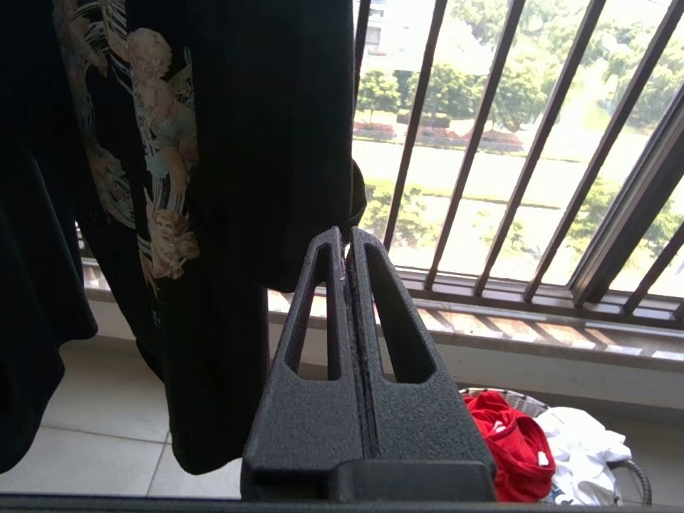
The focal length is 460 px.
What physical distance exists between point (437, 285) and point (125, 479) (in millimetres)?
898

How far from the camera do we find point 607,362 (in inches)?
47.05

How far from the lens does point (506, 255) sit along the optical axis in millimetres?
1179

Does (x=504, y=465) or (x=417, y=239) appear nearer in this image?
(x=504, y=465)

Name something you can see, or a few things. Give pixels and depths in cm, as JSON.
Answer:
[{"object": "garment", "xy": [506, 442], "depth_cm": 78.6}]

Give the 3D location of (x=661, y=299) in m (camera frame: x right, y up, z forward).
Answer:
(0.813, -0.111, 1.248)

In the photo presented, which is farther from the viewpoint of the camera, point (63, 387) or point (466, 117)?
point (63, 387)

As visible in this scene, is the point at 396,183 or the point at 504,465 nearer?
the point at 504,465

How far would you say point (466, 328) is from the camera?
118.1 cm

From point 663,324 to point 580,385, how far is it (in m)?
0.250

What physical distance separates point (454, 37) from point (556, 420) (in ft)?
2.408

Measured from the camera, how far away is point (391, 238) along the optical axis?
110.6 centimetres

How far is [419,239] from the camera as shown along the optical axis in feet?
3.787

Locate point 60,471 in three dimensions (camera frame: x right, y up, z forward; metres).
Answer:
(-0.677, -0.517, 1.043)

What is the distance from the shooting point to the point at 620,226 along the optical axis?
109.0cm

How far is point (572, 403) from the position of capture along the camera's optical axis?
1.335m

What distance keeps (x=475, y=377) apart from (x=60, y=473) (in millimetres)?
1077

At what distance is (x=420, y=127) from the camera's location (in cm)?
95.6
